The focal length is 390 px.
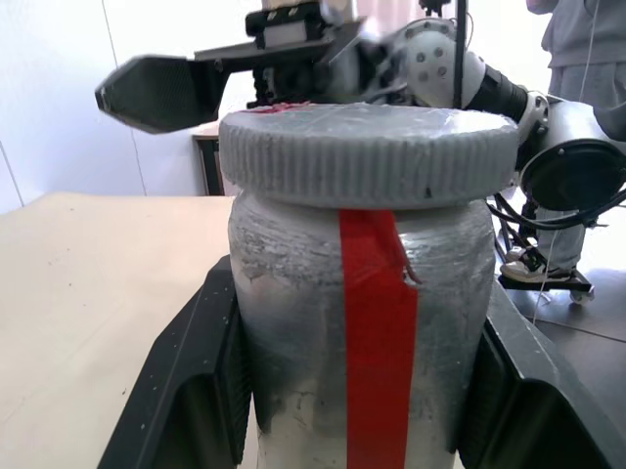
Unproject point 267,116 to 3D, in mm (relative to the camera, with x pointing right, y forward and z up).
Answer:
(-8, 65, 20)

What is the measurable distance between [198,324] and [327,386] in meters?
0.024

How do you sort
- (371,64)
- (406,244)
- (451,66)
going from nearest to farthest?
(406,244), (371,64), (451,66)

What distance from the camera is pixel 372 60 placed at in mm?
159

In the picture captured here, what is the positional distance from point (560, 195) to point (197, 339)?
30.1 cm

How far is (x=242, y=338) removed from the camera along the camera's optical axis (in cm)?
6.9

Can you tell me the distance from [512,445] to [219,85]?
5.95 inches

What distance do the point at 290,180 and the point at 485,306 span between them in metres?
0.038

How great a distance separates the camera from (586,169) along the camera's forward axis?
0.266m

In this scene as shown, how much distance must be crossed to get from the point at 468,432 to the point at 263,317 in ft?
0.141

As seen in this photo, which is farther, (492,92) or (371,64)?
(492,92)

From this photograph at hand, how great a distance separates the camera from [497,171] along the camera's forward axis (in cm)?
5.8

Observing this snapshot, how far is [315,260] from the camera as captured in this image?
0.056m

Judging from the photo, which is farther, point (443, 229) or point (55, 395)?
point (55, 395)

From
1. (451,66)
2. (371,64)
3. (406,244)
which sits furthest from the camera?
(451,66)

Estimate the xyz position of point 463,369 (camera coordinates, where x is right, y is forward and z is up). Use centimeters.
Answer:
(2.5, 6.3, -2.2)

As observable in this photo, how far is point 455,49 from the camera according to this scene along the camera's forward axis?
242 mm

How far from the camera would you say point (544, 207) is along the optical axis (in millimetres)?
297

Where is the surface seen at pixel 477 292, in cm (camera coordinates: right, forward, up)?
(2.6, 6.0, -0.9)

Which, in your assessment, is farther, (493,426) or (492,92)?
(492,92)

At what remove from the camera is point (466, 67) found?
254 millimetres

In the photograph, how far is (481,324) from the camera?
0.207 feet

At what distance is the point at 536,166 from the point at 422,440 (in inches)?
10.67
